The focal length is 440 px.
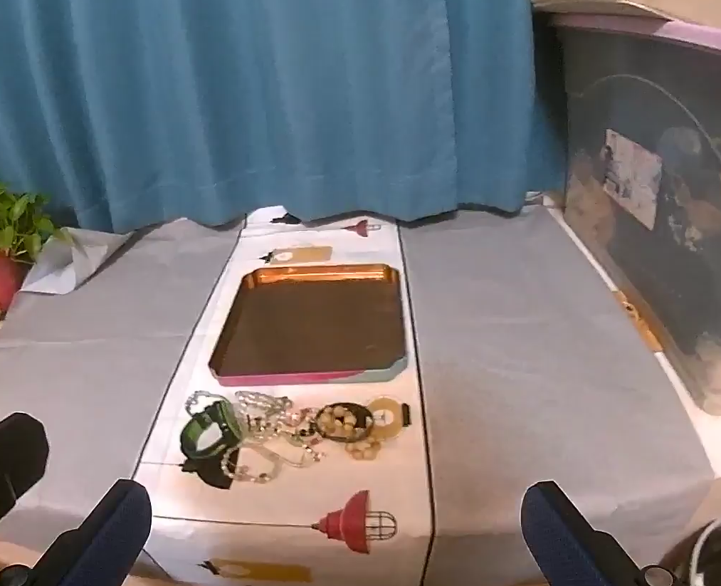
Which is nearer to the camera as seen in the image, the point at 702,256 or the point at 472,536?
the point at 472,536

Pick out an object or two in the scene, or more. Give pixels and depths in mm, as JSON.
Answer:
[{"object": "black-and-green watch", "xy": [209, 429], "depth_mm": 458}, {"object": "dark tray", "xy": [311, 327], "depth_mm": 607}]

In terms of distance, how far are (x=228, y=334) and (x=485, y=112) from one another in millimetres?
597

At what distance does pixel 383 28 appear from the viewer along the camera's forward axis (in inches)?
25.24

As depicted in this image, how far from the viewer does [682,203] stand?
430 millimetres

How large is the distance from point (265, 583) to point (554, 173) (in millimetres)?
896

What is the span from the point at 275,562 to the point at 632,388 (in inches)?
18.20

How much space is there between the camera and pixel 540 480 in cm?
38.0

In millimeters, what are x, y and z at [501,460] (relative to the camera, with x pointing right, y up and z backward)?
(145, -165, -404)

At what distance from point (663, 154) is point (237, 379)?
0.620 m

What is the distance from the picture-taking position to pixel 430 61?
2.185 feet

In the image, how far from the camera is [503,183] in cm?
81.3

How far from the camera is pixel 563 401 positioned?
45.9 cm

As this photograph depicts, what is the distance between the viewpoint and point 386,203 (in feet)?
2.718

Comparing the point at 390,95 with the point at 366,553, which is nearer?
the point at 366,553

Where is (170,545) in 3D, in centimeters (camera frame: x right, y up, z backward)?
(-20.0, -26.1, -37.3)

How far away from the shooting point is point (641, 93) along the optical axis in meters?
0.464

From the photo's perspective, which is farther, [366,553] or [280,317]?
[280,317]
